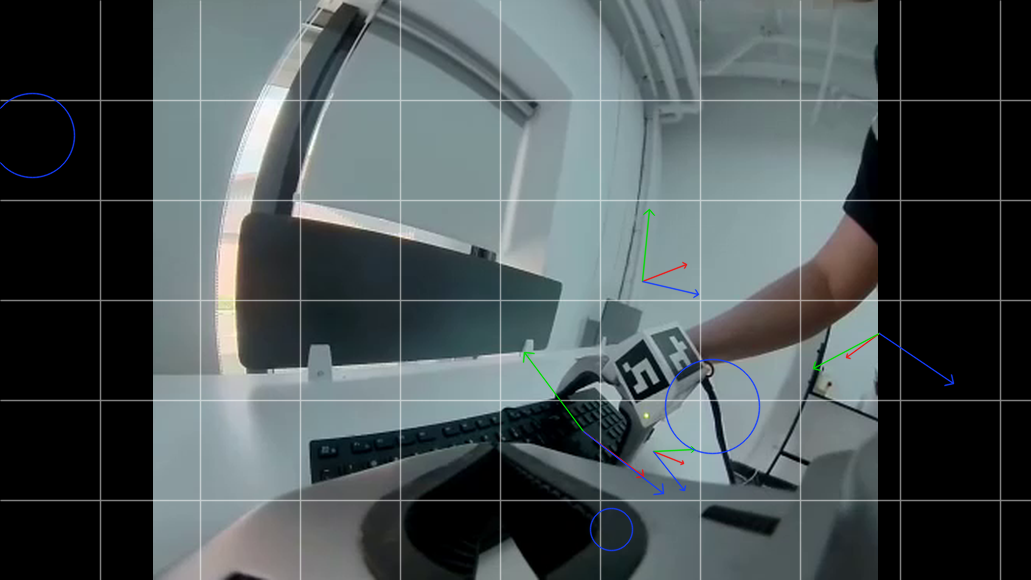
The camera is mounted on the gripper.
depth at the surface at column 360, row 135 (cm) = 48.7
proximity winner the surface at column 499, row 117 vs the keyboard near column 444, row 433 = keyboard near column 444, row 433
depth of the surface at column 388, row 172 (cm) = 56.3
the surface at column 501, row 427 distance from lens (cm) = 24.9
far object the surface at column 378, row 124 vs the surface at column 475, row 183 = surface at column 475, row 183
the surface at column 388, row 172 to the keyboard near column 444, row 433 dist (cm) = 65.2
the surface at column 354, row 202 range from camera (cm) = 51.0
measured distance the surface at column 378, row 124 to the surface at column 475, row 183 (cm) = 35.8
